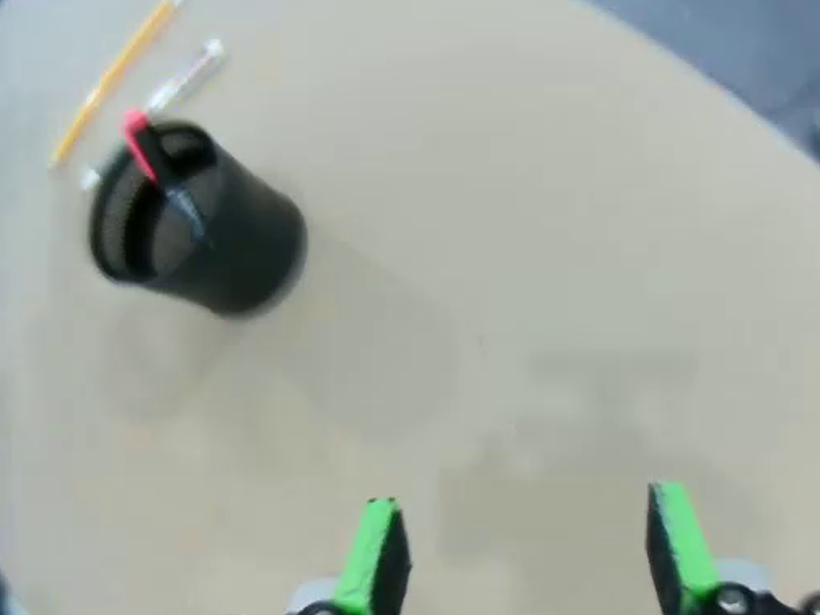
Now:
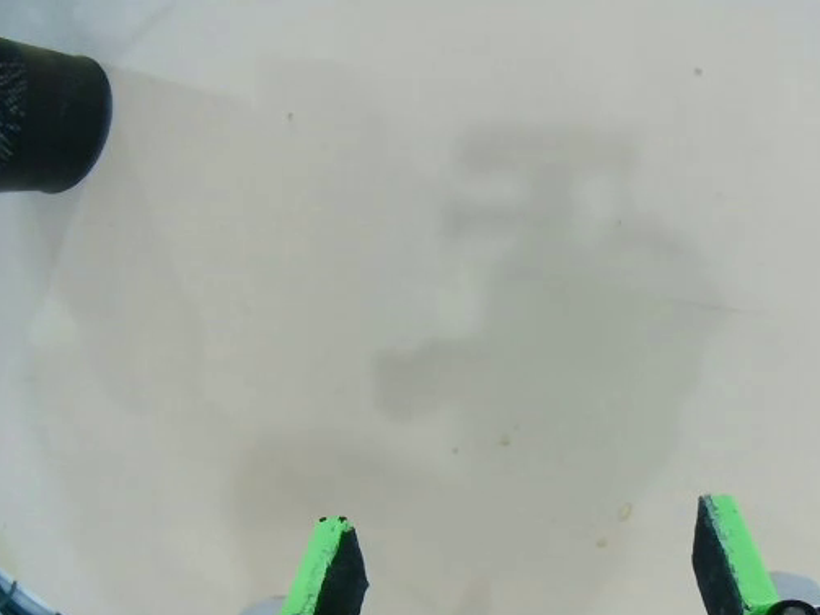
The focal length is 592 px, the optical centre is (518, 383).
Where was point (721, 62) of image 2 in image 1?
out of view
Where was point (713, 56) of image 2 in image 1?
out of view
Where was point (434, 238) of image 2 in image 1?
[586, 487]
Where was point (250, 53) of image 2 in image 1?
[455, 262]
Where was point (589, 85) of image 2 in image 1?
[749, 377]
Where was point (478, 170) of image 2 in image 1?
[639, 435]
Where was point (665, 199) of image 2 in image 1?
[791, 491]
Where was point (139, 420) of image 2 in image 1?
[246, 561]
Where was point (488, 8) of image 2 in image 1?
[677, 286]
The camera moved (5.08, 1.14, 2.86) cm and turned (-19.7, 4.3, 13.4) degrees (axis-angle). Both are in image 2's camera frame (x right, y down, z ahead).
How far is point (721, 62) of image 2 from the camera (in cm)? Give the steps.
Match in image 1: out of view, so can't triangulate
Depth by eye: about 25.0 cm
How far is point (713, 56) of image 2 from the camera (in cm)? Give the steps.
Match in image 1: out of view, so can't triangulate
Depth by eye: about 24.9 cm
